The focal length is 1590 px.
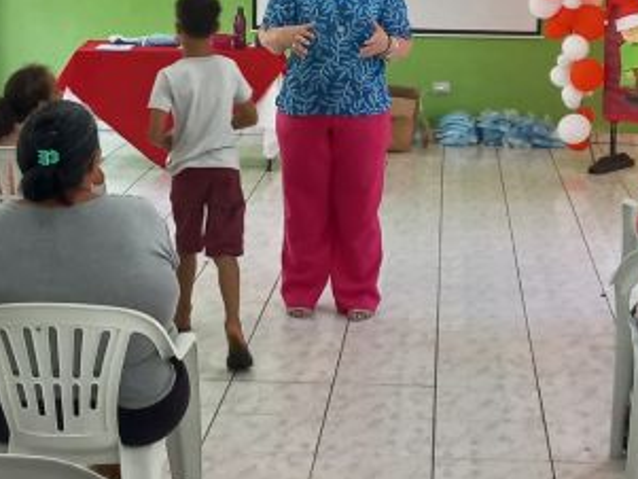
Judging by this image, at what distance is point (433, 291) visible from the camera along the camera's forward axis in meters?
6.54

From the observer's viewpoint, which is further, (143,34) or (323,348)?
(143,34)

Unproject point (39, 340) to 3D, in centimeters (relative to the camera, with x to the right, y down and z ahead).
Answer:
(-59, 21, 340)

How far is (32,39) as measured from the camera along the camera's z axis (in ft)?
34.4

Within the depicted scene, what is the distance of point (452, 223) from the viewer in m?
7.83

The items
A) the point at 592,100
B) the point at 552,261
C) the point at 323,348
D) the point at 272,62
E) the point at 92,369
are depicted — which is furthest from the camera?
the point at 592,100

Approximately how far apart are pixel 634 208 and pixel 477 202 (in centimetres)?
344

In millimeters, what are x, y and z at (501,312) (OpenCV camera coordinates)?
(712, 285, 6238)

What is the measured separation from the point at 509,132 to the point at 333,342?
176 inches

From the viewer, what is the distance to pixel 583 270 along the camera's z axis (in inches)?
273

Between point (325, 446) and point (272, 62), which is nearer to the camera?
point (325, 446)

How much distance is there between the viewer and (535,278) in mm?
6773

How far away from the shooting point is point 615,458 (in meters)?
4.61

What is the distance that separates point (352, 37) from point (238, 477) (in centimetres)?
201

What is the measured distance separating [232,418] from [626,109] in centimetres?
540

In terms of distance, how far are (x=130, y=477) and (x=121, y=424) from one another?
117mm

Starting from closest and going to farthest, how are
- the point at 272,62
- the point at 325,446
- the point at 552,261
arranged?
the point at 325,446 < the point at 552,261 < the point at 272,62

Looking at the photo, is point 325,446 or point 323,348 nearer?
point 325,446

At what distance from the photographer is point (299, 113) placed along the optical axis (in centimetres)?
593

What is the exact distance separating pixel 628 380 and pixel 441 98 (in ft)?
19.6

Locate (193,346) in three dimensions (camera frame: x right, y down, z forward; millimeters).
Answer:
(-291, 248, 3731)

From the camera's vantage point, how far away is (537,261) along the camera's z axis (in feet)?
23.2

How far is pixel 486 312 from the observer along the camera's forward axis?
6239 mm
